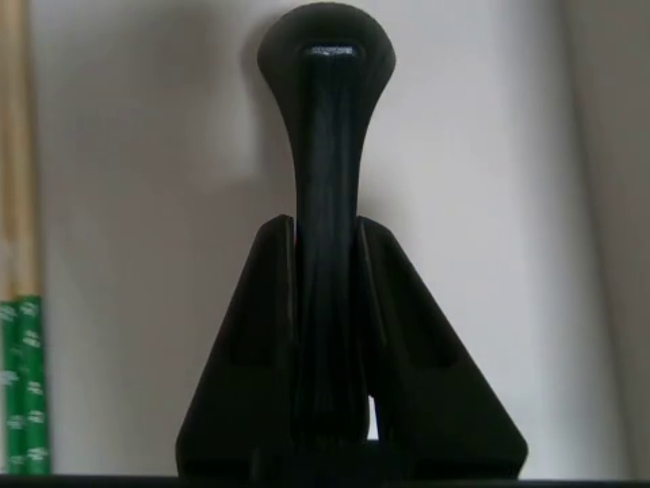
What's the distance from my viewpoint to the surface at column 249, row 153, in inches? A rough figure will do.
I'd say 7in.
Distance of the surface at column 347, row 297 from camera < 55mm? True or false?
False.
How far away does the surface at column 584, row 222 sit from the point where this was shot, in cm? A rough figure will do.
Approximately 19cm.
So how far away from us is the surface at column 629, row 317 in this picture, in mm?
Its depth is about 182mm.
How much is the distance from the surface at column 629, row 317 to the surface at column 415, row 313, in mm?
That's roughly 130mm.
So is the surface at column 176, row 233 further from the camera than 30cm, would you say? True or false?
False.
